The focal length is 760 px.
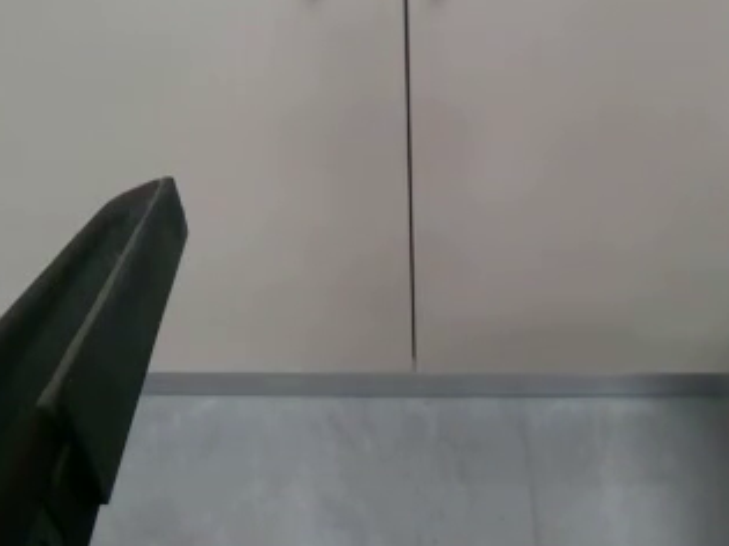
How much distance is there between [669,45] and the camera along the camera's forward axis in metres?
0.49

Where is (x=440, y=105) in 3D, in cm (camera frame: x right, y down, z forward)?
(5.5, -12.2, 53.6)

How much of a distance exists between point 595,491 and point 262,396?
0.38 metres

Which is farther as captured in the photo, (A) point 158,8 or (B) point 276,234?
(B) point 276,234

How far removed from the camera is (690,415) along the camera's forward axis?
0.82m

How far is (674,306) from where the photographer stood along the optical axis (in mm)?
677

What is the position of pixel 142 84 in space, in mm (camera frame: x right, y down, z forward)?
(-160, -136, 539)

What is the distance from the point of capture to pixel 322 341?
73.1 cm

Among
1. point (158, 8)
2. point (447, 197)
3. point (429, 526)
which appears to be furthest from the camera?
point (429, 526)

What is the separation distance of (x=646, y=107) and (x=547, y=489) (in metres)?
0.42

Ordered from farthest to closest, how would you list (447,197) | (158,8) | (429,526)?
(429,526)
(447,197)
(158,8)

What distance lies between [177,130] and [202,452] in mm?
397

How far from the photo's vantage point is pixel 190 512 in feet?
2.57

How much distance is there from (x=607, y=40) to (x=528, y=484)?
18.73 inches

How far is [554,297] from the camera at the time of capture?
2.212 feet

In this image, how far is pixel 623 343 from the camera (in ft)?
2.35

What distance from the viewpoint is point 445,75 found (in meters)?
0.52

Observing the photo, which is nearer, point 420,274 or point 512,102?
point 512,102

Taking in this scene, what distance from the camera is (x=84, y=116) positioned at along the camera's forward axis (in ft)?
1.84

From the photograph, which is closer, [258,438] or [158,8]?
[158,8]

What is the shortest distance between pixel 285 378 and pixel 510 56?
0.46 meters

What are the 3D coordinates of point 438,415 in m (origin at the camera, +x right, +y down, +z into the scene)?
(0.082, 0.157, 0.833)

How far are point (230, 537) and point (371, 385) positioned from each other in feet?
0.69
